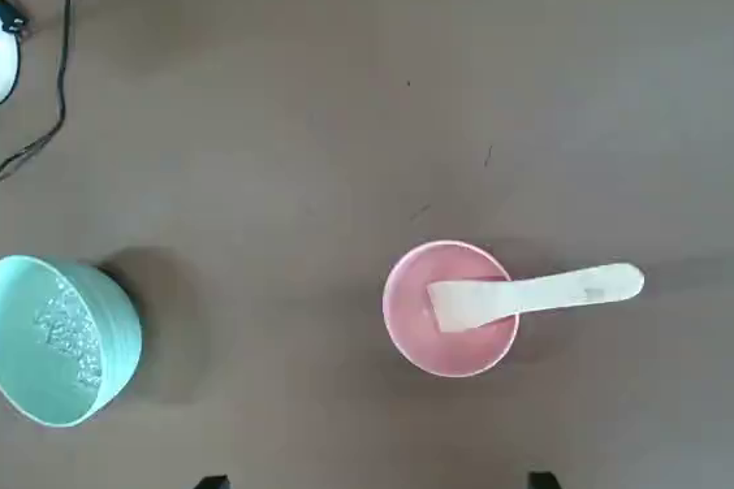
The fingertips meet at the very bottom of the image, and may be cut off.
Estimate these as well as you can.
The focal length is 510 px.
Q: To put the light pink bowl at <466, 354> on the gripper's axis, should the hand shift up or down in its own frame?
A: It's down.
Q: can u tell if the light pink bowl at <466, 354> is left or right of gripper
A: I'm going with right.
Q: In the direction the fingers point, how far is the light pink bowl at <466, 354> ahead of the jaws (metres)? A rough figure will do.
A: Close to 0.30 metres.
